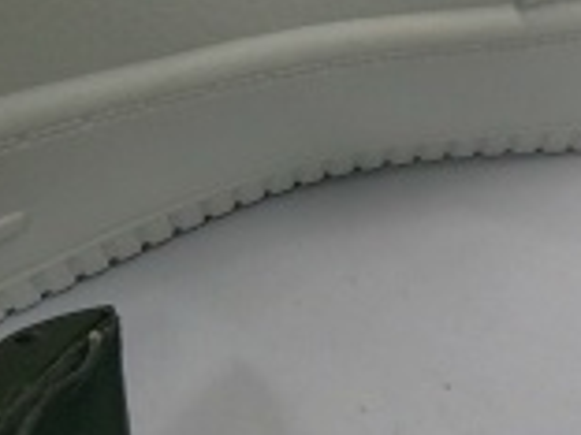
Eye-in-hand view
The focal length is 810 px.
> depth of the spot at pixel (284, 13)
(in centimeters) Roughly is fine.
11 cm.
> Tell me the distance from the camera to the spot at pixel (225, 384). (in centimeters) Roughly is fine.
11 cm.
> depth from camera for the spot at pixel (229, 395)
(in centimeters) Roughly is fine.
11 cm.
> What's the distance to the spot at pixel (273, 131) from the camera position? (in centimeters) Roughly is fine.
12 cm.
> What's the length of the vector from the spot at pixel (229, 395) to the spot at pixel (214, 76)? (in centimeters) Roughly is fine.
4 cm.
